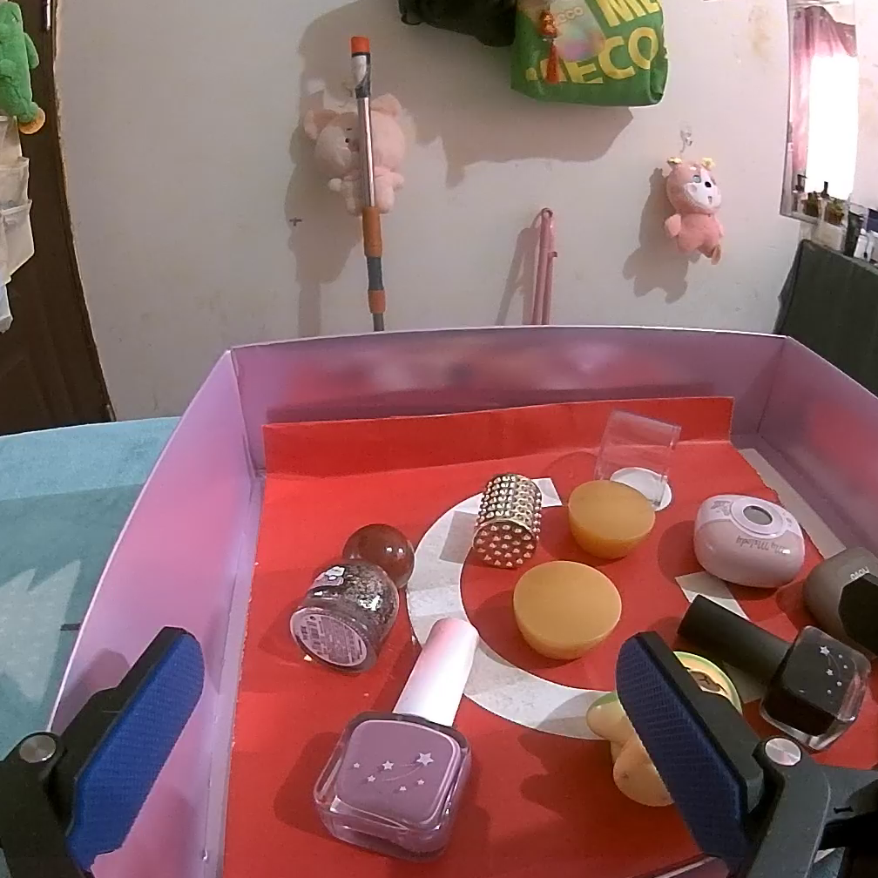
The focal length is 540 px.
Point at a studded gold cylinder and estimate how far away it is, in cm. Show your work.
Location: (509, 506)
Edges: (501, 567), (516, 474)
Span in pixels = sqrt((516 - 501)^2 + (567 - 474)^2) = 94 px
True span: about 3.8 cm
Distance from the camera = focal length * true span / span in pixels = 540 * 3.8 / 94 = 21.8 cm
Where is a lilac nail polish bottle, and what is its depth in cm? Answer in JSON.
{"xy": [389, 789], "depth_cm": 11.6}
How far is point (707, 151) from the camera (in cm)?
94.3
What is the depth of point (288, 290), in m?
1.117
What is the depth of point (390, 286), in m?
1.127
